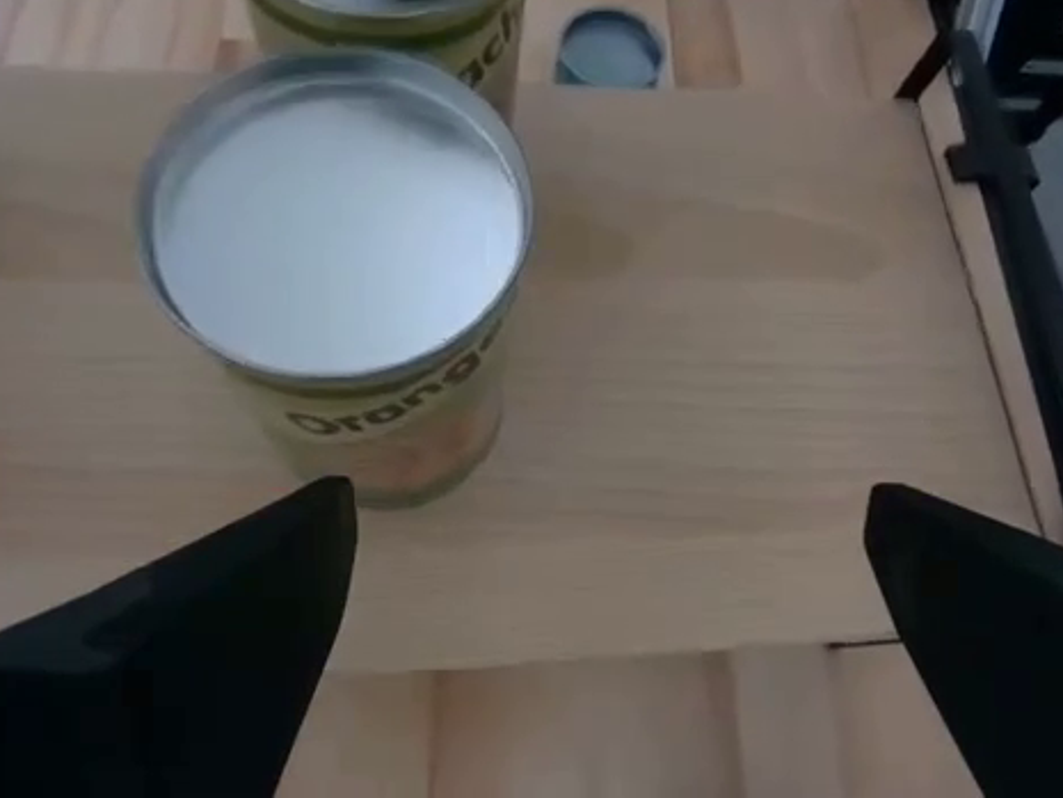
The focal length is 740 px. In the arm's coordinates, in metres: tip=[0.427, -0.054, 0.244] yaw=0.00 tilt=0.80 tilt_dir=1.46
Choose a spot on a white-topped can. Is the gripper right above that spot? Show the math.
White-topped can: at (332, 216)
Going straight down, the gripper lands at: (557, 624)
Offset right in the image ≈ -0.050 m
Offset up in the image ≈ 0.054 m
Image right, in the arm's axes = (cos(yaw), sin(yaw)) = (cos(0.00), sin(0.00)) = (1.000, 0.000)
Image up, in the arm's axes = (-sin(yaw), cos(yaw)) = (0.000, 1.000)
Move = offset right × image right + offset up × image up = -0.050 × (1.000, 0.000) + 0.054 × (0.000, 1.000) = (-0.050, 0.054) m
New position = tip + move = (0.427, -0.054) + (-0.050, 0.054) = (0.377, 0.000) m
Length of the move = √((-0.050)² + 0.054²) = 0.074 m
Lined up (within 0.02 m)? 0.074 ≥ 0.02, so no
